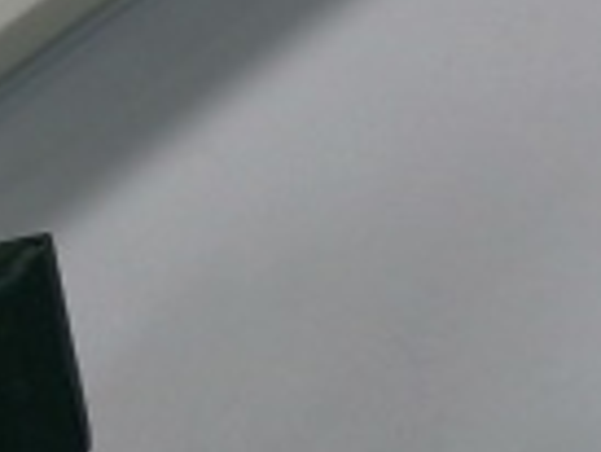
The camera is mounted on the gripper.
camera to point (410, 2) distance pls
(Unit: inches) 8.5 inches
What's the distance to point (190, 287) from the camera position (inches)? 7.3 inches
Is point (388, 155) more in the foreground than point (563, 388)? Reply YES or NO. NO
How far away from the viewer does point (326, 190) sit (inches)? 7.5 inches
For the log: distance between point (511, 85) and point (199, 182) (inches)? 2.6 inches
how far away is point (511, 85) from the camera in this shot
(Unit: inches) 7.6 inches
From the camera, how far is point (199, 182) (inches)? 7.9 inches
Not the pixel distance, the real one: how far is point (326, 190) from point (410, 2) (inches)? 2.1 inches
